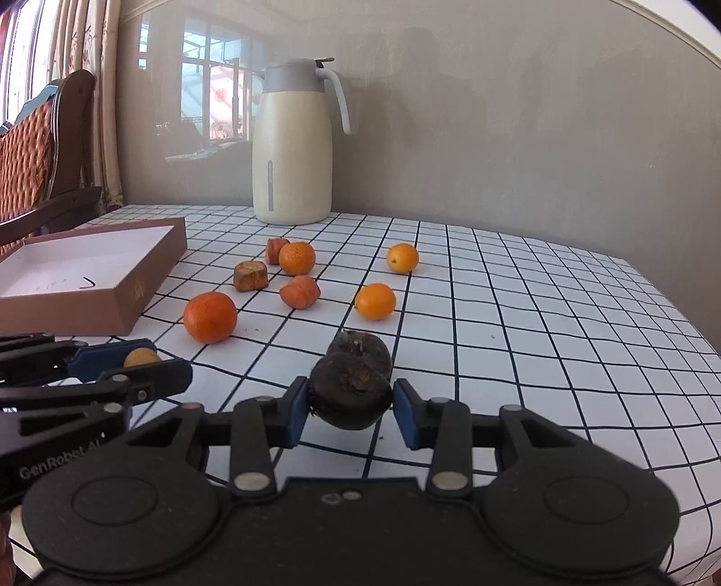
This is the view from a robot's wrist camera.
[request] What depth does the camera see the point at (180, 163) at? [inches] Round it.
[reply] It's 26 in away.
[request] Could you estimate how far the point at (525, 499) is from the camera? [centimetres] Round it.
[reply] Looks like 5 cm.
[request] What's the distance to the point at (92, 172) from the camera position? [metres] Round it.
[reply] 0.64 m, roughly.
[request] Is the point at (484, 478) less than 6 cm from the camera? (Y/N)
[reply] N
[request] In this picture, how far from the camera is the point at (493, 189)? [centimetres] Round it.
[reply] Depth: 54 cm.
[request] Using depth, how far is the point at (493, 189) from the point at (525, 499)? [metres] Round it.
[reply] ~0.59 m
